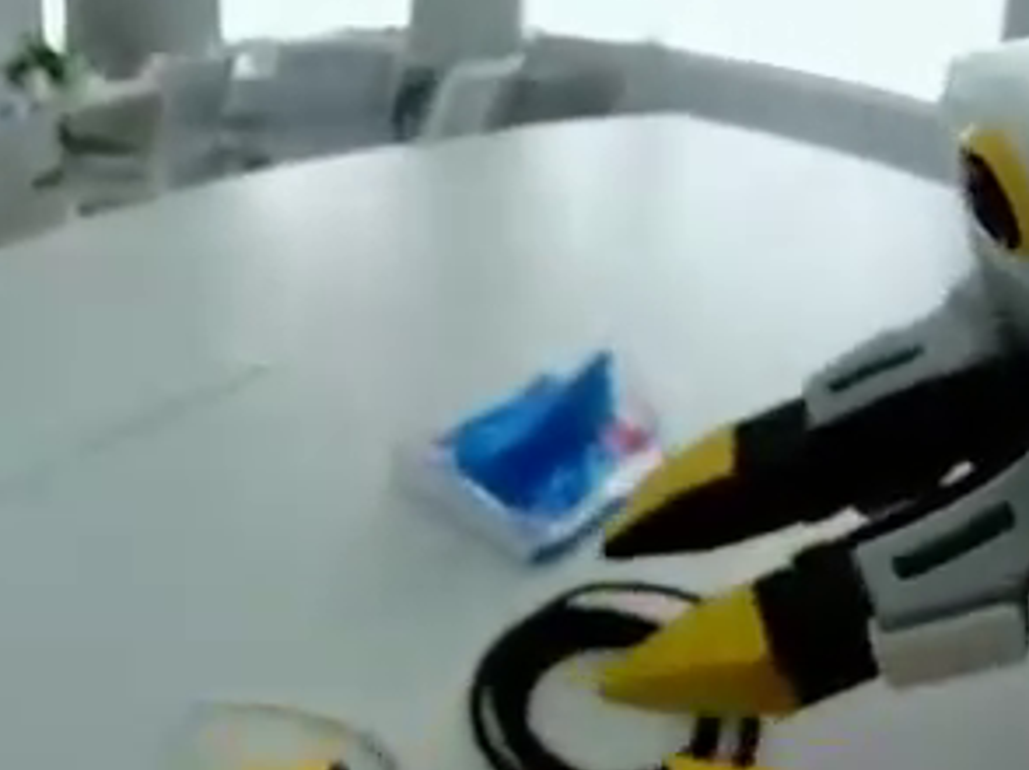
Test: the blue packet width greater than 4.4 centimeters?
Yes.
Camera distance of the blue packet in cm? No need to be exact.
About 38 centimeters.
